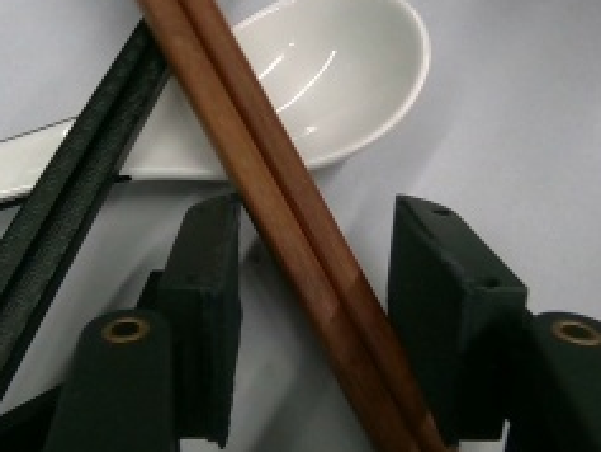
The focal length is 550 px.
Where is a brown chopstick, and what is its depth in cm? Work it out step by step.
Location: (285, 204)
Opposite edges: (256, 220), (314, 189)
Apparent size = √((314 − 256)² + (220 − 189)²) = 66 px
Actual size ≈ 1.1 cm
Distance from the camera = focal length × actual size ÷ apparent size = 550 × 1.1 ÷ 66 = 9.2 cm
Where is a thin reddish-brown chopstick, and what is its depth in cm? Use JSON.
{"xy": [353, 288], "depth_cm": 8.8}
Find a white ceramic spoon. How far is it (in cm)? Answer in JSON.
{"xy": [333, 44], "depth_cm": 12.3}
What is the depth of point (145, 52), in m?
0.104
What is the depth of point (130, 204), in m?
0.119
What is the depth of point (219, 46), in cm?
9.9
